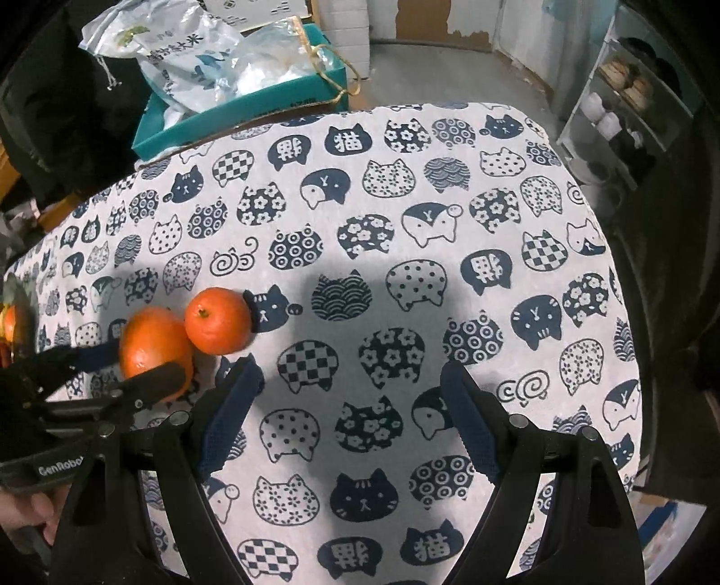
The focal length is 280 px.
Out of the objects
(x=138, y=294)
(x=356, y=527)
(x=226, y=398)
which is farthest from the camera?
(x=138, y=294)

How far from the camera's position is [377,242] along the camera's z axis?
0.20m

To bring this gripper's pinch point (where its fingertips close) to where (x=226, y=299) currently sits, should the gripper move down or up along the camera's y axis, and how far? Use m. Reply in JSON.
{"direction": "up", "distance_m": 0.032}

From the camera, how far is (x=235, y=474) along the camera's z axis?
145 millimetres

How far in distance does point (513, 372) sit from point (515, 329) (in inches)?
1.15

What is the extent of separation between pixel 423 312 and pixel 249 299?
0.12 meters

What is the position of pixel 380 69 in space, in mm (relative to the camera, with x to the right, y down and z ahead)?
(140, -941, 901)

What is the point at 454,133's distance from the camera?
0.686 ft

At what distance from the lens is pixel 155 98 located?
34.4cm

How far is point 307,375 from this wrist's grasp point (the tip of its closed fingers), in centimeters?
5.4

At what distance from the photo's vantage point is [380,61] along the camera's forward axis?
0.93 m

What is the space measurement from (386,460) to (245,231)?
19.5 cm

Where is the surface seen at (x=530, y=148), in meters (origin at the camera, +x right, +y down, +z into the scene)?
(0.166, -0.130, 0.187)

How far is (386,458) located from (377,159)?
220 millimetres

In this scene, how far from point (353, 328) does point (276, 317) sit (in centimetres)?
5.4

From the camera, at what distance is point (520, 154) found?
19.0 centimetres

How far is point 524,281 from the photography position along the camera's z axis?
0.17m

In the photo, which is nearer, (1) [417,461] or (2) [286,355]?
(1) [417,461]

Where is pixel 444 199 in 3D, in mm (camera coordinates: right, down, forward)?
(76, -72, 201)

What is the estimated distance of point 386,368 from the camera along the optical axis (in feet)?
0.56

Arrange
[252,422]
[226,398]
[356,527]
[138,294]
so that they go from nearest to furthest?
1. [226,398]
2. [356,527]
3. [252,422]
4. [138,294]

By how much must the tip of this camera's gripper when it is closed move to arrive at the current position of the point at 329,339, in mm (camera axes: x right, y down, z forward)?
(-13, -5, 50)

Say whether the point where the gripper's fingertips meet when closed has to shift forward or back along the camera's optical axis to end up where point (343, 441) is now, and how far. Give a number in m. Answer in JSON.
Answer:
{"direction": "forward", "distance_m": 0.025}

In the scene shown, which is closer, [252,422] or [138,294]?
[252,422]

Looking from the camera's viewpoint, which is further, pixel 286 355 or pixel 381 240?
pixel 381 240

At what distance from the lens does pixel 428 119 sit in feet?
0.69

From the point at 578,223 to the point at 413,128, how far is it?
165 millimetres
